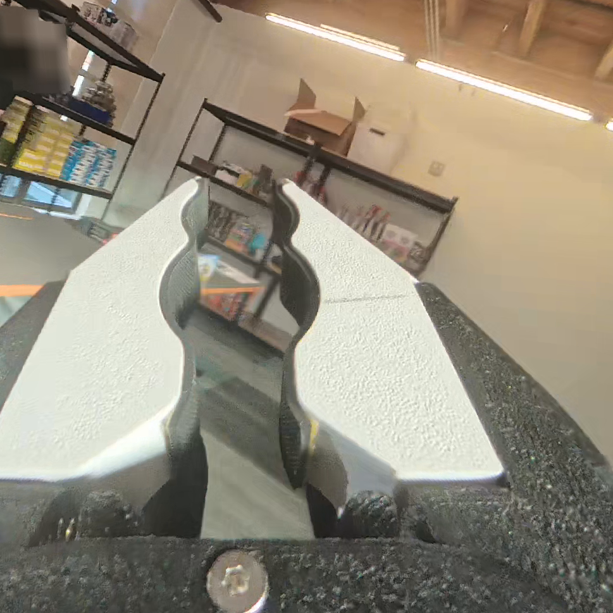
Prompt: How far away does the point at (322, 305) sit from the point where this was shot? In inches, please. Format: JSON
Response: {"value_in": 3.6}

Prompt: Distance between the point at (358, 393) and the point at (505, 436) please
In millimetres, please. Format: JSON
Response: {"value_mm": 20}

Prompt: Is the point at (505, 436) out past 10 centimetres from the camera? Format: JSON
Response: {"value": false}

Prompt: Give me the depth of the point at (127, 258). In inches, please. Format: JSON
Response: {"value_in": 3.8}

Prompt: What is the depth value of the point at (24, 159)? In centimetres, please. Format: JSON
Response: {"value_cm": 323.9}

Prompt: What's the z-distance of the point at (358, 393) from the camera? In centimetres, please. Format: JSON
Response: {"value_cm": 7.8}

